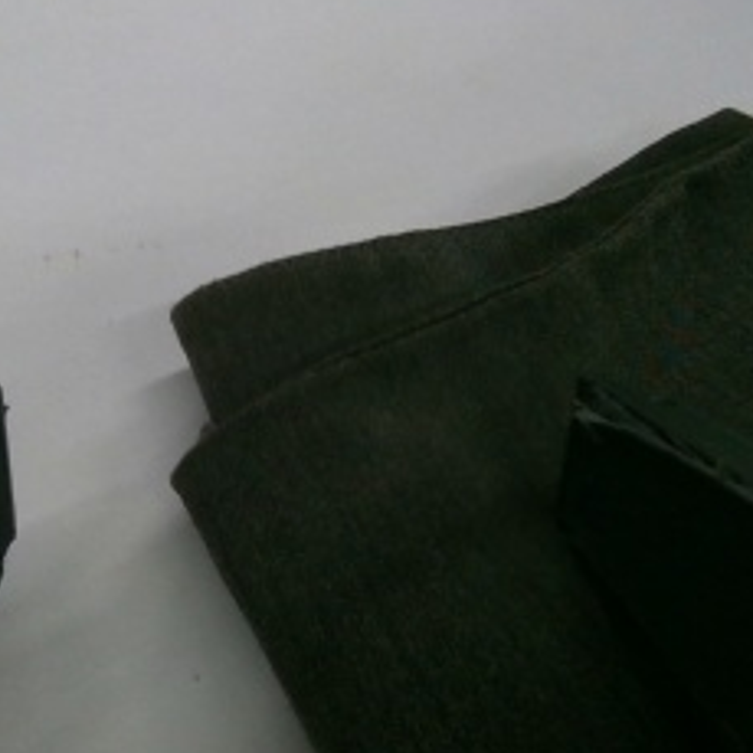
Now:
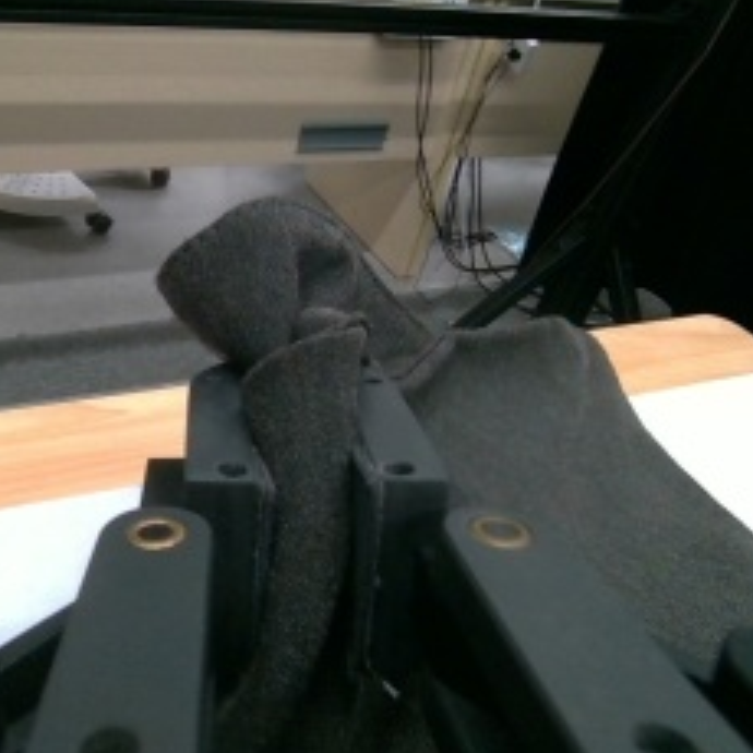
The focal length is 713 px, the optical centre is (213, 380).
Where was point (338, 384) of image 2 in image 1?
moved
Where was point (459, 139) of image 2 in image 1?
out of view
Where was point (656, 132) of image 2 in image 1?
out of view
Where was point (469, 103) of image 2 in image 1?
out of view
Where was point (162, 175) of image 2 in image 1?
out of view
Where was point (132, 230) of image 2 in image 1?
out of view
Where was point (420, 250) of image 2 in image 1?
out of view
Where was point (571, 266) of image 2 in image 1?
out of view
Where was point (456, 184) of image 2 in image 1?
out of view
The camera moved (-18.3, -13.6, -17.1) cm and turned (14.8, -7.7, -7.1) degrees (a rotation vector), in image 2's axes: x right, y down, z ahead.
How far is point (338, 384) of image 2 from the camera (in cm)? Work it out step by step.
Same point in image 1: it moved, so can't triangulate
Estimated depth ≈ 9.3 cm
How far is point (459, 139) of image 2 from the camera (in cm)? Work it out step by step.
Same point in image 1: out of view, so can't triangulate
Estimated depth ≈ 159.1 cm
